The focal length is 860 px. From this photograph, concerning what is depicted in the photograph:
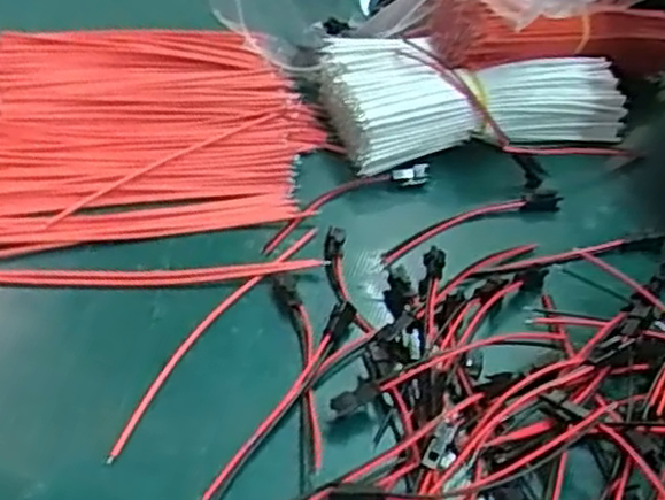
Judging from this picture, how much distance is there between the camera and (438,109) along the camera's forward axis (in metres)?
0.411

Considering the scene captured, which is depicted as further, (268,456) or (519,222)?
(519,222)

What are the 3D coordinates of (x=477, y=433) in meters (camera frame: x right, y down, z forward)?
(0.050, 0.064, 0.300)

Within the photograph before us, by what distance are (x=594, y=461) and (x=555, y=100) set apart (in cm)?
19.0

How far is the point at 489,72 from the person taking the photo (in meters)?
0.423

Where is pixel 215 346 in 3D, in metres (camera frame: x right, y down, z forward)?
(-0.046, 0.038, 0.336)

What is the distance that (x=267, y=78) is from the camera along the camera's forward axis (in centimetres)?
45.0

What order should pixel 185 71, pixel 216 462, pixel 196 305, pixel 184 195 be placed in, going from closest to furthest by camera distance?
pixel 216 462 → pixel 196 305 → pixel 184 195 → pixel 185 71

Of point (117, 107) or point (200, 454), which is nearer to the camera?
point (200, 454)

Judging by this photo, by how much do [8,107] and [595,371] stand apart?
295 mm

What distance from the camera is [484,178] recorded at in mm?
414

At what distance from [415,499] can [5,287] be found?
0.186m

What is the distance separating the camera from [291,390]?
0.313 metres

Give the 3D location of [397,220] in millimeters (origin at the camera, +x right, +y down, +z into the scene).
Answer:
(32, -14, 418)

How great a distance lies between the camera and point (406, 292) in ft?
1.148

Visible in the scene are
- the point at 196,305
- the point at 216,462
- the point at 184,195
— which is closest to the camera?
the point at 216,462

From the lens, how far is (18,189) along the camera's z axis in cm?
38.9

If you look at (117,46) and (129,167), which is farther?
(117,46)

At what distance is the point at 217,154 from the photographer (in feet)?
1.360

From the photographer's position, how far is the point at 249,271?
363 millimetres

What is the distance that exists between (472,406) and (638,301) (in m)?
0.089

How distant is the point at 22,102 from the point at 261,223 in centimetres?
13.9

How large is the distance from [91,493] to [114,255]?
0.115m
